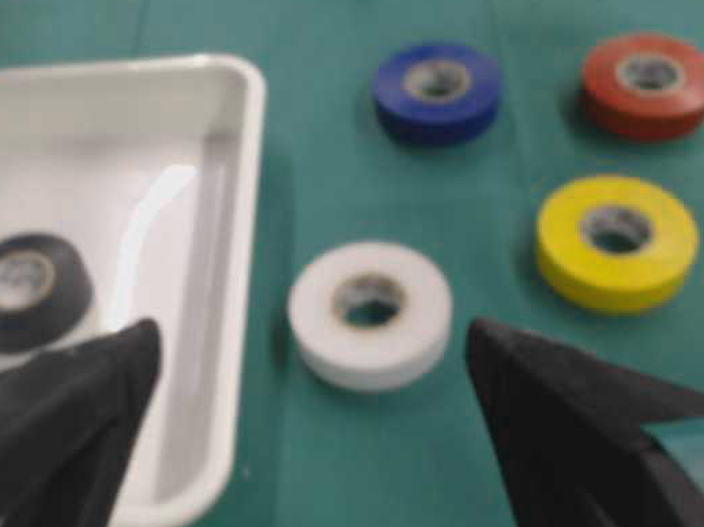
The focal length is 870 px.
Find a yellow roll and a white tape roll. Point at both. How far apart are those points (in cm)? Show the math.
Yellow roll: at (617, 238), depth ≈ 44.1 cm
White tape roll: at (372, 301), depth ≈ 43.0 cm
Gap across the image ≈ 13.0 cm
Depth gap = 44.1 − 43.0 = 1.1 cm
Total distance = √(gap across the image² + depth gap²) = √(13.0² + 1.1²) = 13.0 cm
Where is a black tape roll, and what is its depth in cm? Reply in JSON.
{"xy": [21, 294], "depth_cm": 43.3}
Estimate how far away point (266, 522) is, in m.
0.365
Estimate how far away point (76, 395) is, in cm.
12.0
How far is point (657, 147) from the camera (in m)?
0.480
